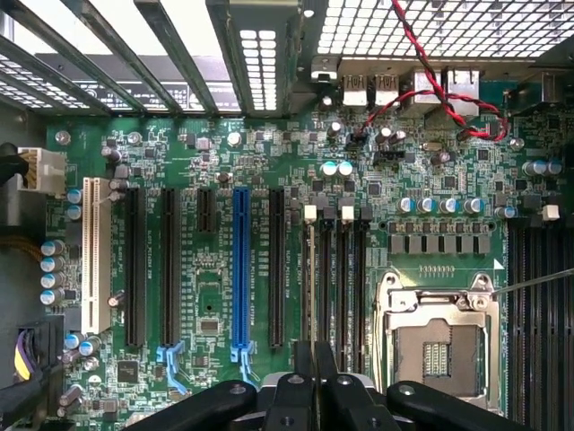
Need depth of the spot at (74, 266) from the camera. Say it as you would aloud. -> Twenty-one centimetres
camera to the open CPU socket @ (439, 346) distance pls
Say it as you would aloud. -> Twenty-one centimetres
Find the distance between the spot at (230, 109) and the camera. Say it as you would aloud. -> Twenty-one centimetres
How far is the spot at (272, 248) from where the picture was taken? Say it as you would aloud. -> Twenty centimetres
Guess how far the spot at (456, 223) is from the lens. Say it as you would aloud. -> Twenty-one centimetres
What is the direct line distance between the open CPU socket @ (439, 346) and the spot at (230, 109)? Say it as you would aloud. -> Nineteen centimetres
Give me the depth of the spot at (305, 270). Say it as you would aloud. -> Twenty-one centimetres
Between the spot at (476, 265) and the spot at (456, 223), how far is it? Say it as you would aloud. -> Three centimetres
